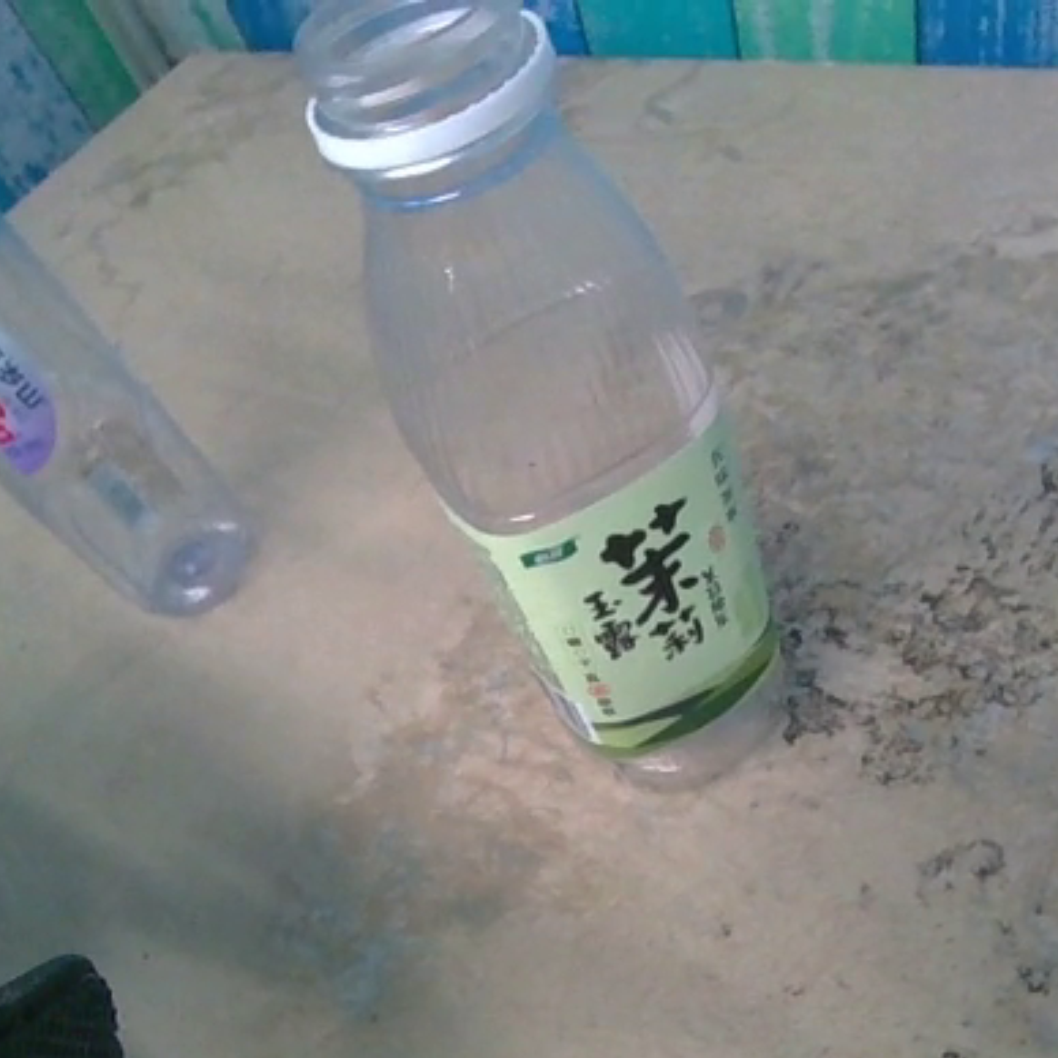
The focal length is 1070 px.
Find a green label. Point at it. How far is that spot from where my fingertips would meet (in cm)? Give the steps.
Where the fingertips would meet: pixel (633, 1012), depth ≈ 9.6 cm
Green label: pixel (636, 598), depth ≈ 23.0 cm
Ahead = object depth - fingertip depth = 23.0 - 9.6 = 13.4 cm
Right of the fingertips ≈ 0.3 cm
Down from the fingertips ≈ -4.3 cm
Straight-line distance = √(ahead² + right² + down²) = √(13.4² + 0.3² + (-4.3)²) = 14.1 cm
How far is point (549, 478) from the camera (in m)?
0.200
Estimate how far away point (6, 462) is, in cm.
32.4
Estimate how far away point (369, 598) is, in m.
0.377
